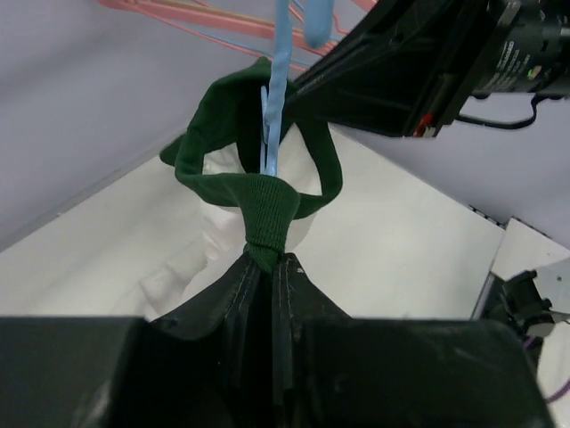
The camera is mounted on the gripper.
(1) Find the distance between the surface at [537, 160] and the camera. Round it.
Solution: ~0.69 metres
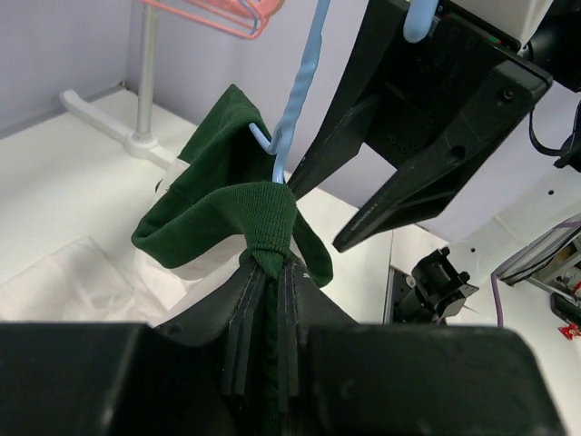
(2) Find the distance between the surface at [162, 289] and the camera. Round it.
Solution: ~0.45 metres
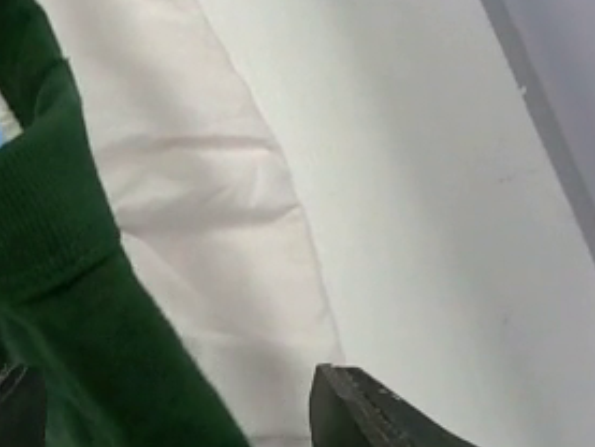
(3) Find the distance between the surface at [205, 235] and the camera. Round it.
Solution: ~0.52 metres
